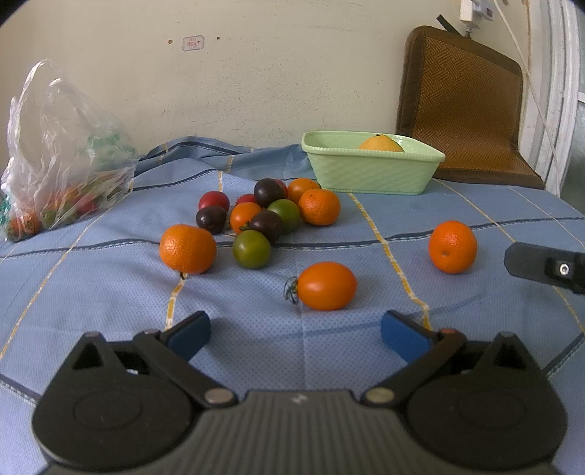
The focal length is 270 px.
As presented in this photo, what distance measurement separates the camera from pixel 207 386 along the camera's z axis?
0.063m

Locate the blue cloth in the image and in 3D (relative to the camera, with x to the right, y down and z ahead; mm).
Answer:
(457,204), at (189, -54, 283)

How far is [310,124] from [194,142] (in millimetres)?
197

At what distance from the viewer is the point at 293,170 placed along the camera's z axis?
0.382 meters

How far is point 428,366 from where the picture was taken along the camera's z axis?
70mm

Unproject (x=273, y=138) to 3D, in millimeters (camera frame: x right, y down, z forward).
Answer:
(-44, -189, 433)

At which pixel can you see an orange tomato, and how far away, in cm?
(326, 286), 14.9 cm

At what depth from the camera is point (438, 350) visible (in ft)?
0.255

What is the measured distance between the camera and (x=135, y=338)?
0.083 meters

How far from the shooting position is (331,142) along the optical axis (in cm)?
41.4

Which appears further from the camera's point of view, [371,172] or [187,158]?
[187,158]

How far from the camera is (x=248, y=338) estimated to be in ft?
0.464

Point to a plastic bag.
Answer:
(62, 153)

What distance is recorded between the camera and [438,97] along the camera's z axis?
0.398 metres

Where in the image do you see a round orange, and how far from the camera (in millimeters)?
[452,246], 168 millimeters

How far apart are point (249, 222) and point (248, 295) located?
0.067 metres

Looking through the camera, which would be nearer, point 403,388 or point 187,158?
point 403,388

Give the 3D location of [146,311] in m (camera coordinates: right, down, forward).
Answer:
(-0.100, 0.040, 0.155)

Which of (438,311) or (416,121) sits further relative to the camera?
(416,121)

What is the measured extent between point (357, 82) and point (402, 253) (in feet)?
1.129

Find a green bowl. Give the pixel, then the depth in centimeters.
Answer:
[369,171], 28.6 centimeters
